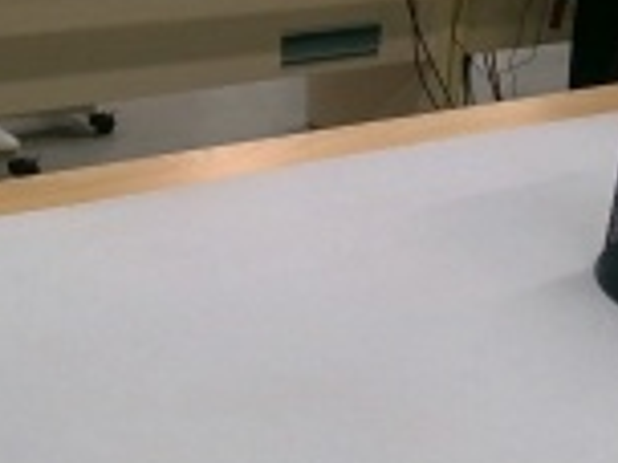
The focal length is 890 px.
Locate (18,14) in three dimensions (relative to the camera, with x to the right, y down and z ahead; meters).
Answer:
(-0.467, -0.349, 1.395)

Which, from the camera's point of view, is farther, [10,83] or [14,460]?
[10,83]

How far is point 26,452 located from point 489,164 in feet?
1.05

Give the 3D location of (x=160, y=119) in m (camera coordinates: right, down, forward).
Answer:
(-0.398, -0.298, 2.344)

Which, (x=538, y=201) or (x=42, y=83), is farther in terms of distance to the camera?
(x=42, y=83)

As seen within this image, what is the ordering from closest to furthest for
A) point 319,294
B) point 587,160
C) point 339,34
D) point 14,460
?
point 14,460
point 319,294
point 587,160
point 339,34

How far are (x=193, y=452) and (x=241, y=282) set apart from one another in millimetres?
111

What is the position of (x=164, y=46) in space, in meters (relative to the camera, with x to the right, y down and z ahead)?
(-0.253, -0.323, 1.534)

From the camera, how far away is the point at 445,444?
28.7 centimetres

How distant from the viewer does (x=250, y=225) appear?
0.43m

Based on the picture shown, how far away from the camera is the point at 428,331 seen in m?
0.35

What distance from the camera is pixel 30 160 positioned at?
1959 millimetres

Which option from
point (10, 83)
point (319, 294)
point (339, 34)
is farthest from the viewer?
point (339, 34)

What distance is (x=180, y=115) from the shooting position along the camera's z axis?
7.767 feet

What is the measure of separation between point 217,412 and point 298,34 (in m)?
1.40

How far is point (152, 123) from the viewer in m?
2.30

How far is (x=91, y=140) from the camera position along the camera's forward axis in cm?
218.3

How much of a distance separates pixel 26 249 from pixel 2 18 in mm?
1104

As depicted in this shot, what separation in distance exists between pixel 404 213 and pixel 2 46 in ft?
3.74

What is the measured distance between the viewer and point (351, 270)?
0.39 meters

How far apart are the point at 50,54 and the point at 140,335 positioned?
3.986ft

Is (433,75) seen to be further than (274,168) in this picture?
Yes

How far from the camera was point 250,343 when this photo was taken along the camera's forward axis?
337 millimetres
